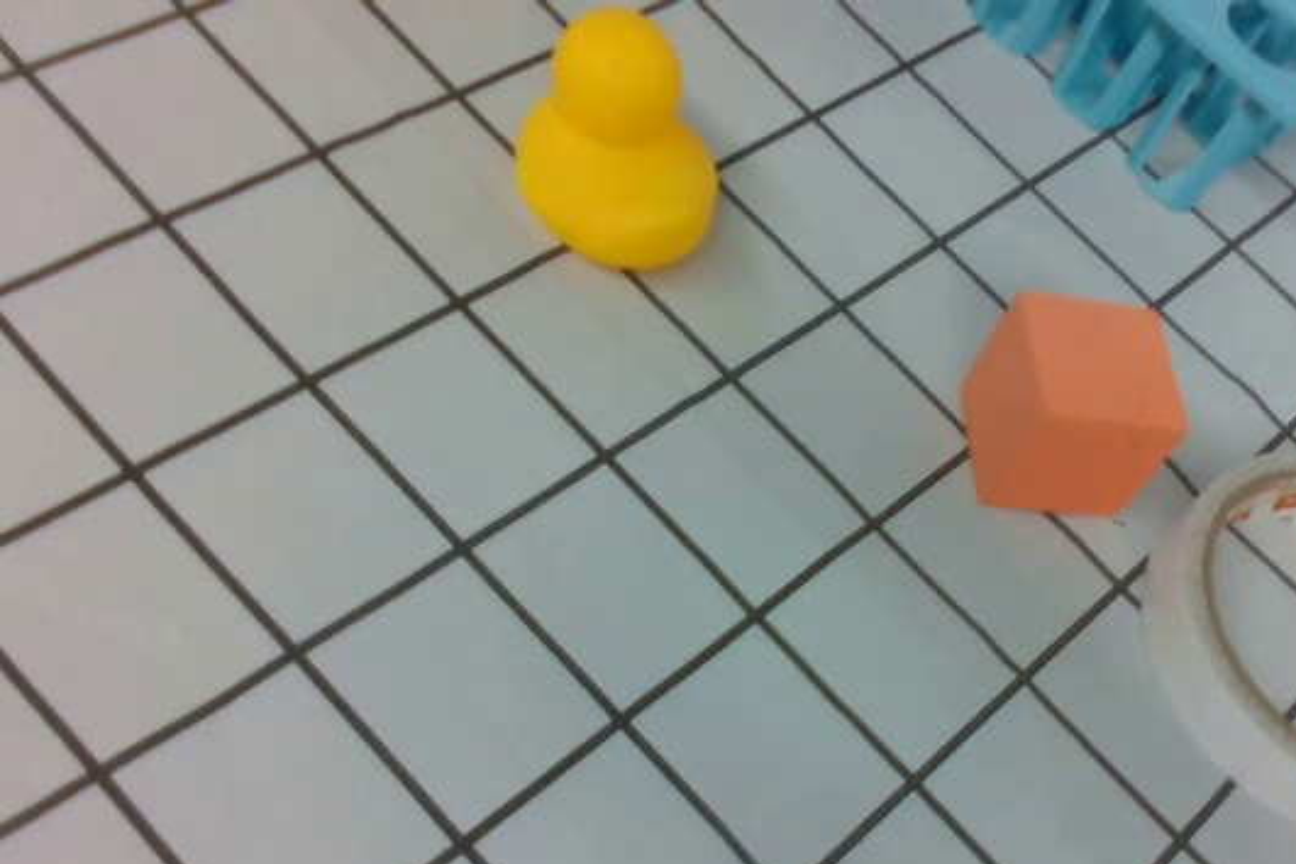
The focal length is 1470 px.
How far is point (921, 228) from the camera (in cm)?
39.1
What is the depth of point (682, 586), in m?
0.32
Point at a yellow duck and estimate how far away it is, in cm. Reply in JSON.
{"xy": [616, 147], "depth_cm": 33.4}
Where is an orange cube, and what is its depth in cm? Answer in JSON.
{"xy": [1075, 403], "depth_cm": 32.3}
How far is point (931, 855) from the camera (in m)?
0.30
